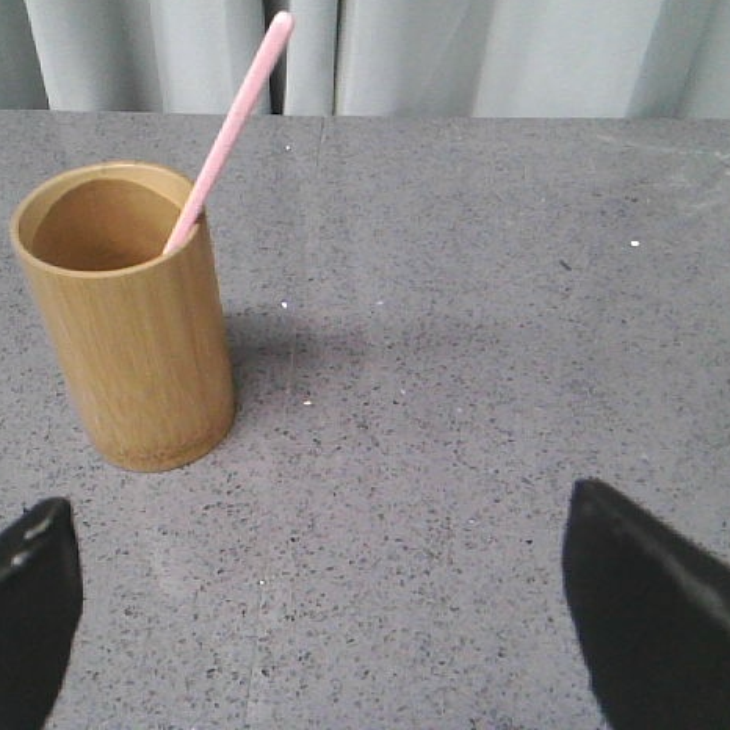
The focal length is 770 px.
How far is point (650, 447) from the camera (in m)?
0.390
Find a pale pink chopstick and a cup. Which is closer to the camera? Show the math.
Pale pink chopstick: pixel (281, 25), depth ≈ 25.3 cm
Cup: pixel (130, 315), depth ≈ 30.5 cm
Compare the depths: 25.3 < 30.5
Answer: pale pink chopstick
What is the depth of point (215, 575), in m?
0.343
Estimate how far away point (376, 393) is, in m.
0.419
